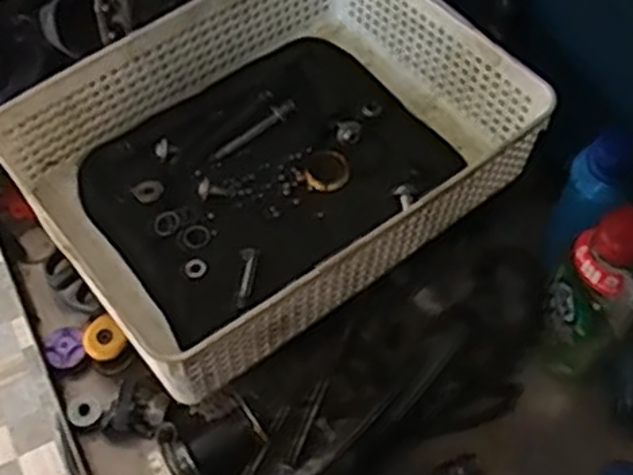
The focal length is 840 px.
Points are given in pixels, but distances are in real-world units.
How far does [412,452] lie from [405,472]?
0.046ft

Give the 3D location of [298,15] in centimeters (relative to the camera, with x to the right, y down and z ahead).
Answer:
(-1.5, -18.7, 70.7)

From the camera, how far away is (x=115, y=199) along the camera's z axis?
2.044 ft

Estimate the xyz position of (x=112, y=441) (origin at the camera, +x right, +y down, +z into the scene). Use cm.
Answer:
(-14.4, 14.4, 59.3)

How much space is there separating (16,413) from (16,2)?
963mm

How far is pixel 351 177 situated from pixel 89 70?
208mm

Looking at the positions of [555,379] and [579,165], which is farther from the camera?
[555,379]

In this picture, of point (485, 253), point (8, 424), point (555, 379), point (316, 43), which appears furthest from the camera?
point (8, 424)

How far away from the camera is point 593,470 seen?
587 mm

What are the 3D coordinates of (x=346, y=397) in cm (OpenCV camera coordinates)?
(2.0, 11.0, 58.7)

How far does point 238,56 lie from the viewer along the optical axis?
0.695 metres

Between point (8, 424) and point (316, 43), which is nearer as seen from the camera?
point (316, 43)

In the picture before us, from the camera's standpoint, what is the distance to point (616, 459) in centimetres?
58.8

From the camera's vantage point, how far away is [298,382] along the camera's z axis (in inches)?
22.73

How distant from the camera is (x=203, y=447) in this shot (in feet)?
1.786

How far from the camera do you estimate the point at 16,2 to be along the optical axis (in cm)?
70.8

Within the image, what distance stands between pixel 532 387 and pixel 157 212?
0.990ft

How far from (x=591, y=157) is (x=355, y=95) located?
0.660 feet

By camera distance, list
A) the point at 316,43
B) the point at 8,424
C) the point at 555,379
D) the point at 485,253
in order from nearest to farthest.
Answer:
the point at 485,253 → the point at 555,379 → the point at 316,43 → the point at 8,424

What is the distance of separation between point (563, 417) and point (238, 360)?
0.789ft

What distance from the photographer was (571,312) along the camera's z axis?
22.36 inches

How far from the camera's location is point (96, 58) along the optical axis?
608 mm

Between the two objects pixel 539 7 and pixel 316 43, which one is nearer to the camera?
pixel 539 7
